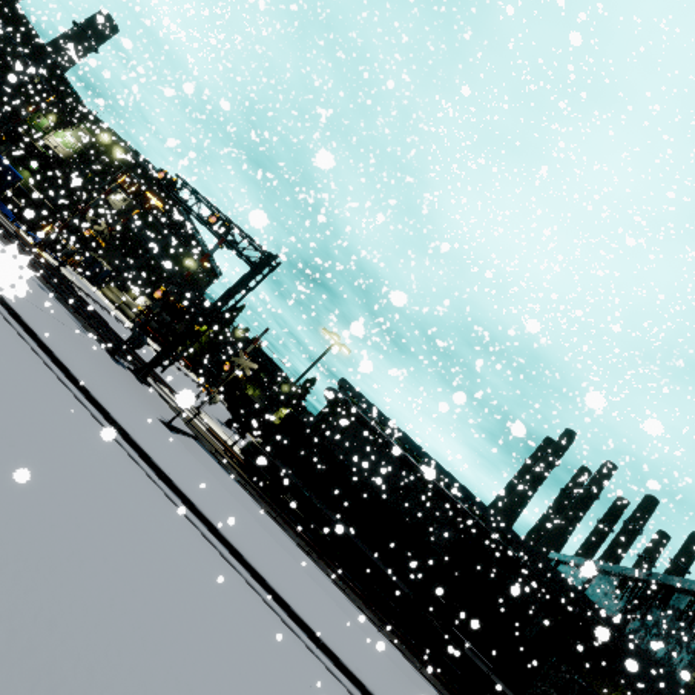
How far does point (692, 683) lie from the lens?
30.2 metres

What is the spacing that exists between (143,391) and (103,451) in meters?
10.7

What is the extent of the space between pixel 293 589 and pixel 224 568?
3138 mm

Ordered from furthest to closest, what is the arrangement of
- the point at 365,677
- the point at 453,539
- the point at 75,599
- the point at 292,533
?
the point at 453,539 → the point at 292,533 → the point at 365,677 → the point at 75,599

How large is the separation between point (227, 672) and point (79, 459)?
479cm

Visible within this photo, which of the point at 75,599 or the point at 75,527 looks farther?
the point at 75,527

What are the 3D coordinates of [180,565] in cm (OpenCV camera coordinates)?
(-310, 402, 918)

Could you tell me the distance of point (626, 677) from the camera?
35.8 metres

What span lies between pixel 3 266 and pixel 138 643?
20.2 feet

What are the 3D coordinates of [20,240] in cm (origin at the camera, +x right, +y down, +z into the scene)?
(-2191, -723, 3283)

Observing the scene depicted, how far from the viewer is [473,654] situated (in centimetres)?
2443

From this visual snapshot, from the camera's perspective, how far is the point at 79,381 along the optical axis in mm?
13368

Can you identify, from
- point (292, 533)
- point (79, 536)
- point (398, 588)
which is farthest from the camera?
point (398, 588)

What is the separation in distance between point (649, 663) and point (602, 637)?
39.0 meters

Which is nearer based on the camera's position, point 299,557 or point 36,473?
point 36,473

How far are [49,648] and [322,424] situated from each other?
41163 mm

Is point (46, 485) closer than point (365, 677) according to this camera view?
Yes

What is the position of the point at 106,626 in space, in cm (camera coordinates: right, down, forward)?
(-281, 324, 578)

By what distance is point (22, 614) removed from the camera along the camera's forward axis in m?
4.82

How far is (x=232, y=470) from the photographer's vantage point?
23.1 meters

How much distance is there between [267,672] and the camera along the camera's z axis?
27.6ft

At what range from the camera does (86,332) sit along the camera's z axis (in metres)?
24.4

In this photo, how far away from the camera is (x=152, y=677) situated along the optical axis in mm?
5701
